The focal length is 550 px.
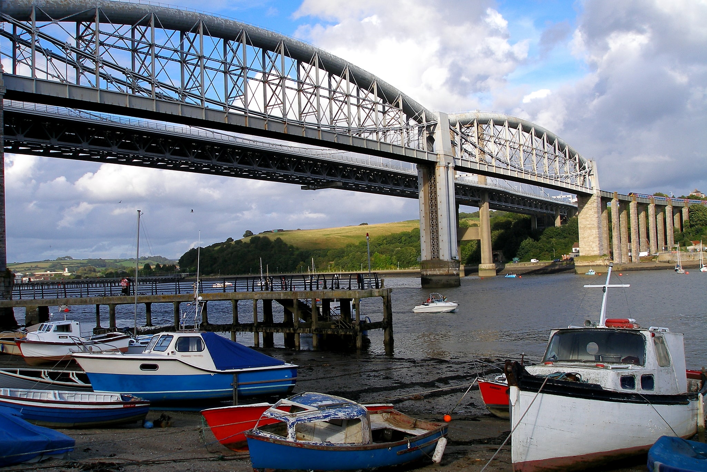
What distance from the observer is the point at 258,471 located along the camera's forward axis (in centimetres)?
952

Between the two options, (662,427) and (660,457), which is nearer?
(660,457)

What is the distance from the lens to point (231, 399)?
1591 cm

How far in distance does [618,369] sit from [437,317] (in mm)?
33257

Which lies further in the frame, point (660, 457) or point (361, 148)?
point (361, 148)

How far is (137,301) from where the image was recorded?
3086cm

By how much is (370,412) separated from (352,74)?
228ft

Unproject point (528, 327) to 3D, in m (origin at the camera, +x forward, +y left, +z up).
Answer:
(35.06, -11.08, -5.80)

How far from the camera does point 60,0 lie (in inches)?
1955

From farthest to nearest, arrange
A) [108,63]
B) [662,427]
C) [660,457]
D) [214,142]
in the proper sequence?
[214,142] > [108,63] > [662,427] > [660,457]

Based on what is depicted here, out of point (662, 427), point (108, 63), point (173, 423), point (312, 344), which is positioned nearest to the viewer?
point (662, 427)

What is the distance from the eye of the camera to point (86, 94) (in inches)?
1848

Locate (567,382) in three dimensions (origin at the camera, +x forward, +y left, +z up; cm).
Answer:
(959, -369, -252)

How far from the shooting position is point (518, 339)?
98.4 ft

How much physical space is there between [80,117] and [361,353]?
147 ft

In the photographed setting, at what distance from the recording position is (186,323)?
41.2 meters

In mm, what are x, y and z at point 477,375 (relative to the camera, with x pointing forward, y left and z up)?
(19766, -4418, -4952)

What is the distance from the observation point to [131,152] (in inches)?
2537

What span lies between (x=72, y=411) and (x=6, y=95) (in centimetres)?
4031

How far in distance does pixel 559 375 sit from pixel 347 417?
4089mm

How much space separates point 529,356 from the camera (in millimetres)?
24359

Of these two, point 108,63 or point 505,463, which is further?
point 108,63

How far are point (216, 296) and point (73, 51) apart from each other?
33325mm
